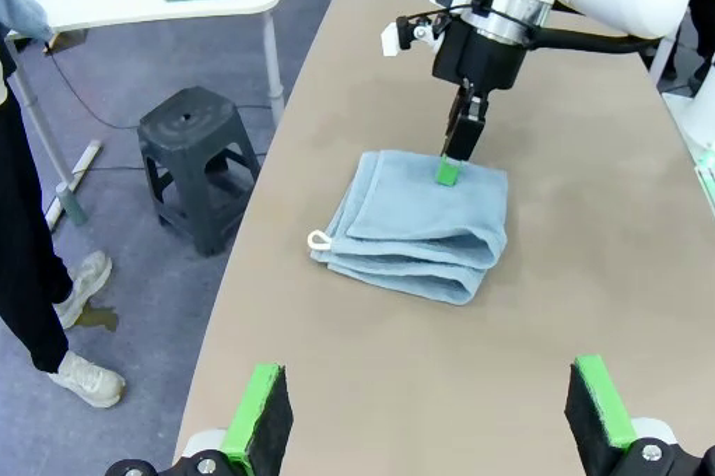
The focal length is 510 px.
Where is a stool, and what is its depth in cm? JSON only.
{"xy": [185, 136], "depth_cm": 129.4}
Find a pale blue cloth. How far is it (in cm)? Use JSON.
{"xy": [409, 234], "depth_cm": 54.4}
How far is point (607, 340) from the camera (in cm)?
48.6
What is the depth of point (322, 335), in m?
0.469
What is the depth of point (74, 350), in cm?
129.3
